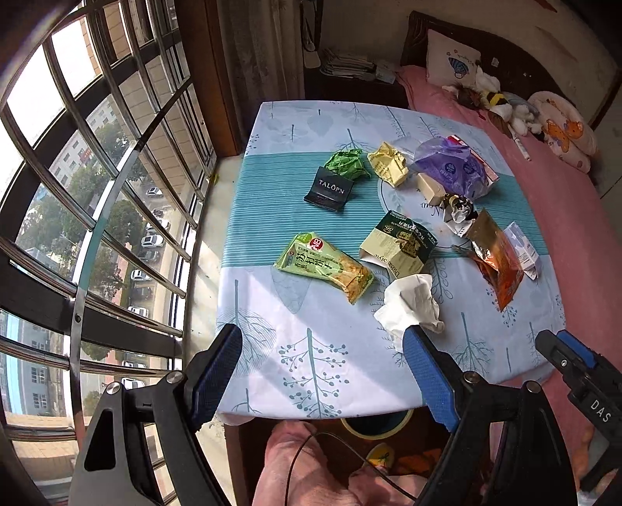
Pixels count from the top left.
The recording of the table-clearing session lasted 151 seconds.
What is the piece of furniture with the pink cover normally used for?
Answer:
Sleeping or resting
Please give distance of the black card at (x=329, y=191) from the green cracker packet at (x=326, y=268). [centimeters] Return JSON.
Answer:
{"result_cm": 13.2}
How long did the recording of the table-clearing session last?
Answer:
151 seconds
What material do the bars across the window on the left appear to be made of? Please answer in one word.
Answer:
Metal
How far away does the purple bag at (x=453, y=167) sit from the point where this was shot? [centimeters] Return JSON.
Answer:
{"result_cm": 35.9}
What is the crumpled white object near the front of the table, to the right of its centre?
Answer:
A crumpled tissue
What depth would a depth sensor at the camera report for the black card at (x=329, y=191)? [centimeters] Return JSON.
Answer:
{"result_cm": 37.1}
